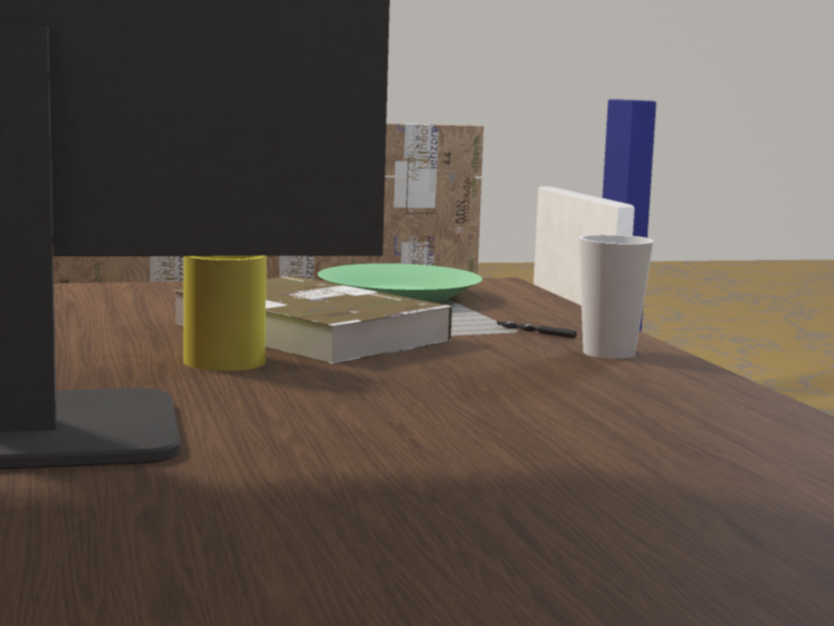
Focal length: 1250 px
* **pixel (342, 102)/the cup @ (612, 292) closer to camera:** Pixel (342, 102).
* **depth of the book @ (344, 321):** 114.1 centimeters.
* **estimated depth of the mug @ (224, 312):** 107.8 centimeters.
* **camera-to-pixel (48, 188) distance:** 82.6 centimeters.
* **viewer distance to pixel (117, 140):** 85.7 centimeters.
* **measured distance pixel (48, 188) to the book @ (344, 321):** 37.2 centimeters.
